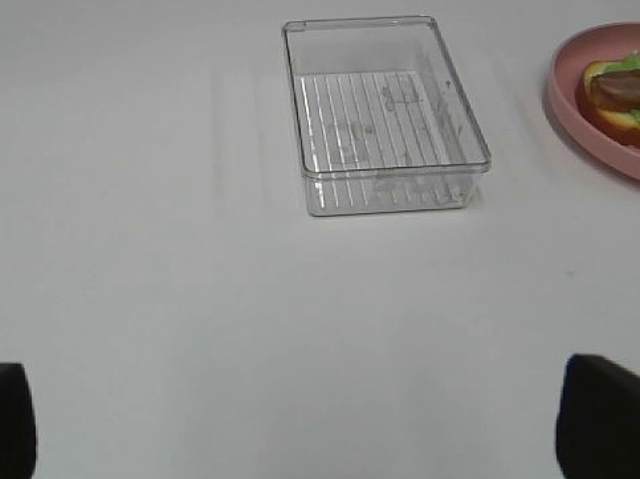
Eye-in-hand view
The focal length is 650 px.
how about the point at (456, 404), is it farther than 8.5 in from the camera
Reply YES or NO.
YES
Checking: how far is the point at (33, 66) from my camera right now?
Estimated at 58.3 cm.
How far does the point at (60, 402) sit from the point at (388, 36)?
Best guess: 39.9 cm.
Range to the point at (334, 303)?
About 43.1 cm.
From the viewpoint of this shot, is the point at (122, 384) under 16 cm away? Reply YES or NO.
NO
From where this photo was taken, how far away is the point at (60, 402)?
It's about 37.8 cm away.
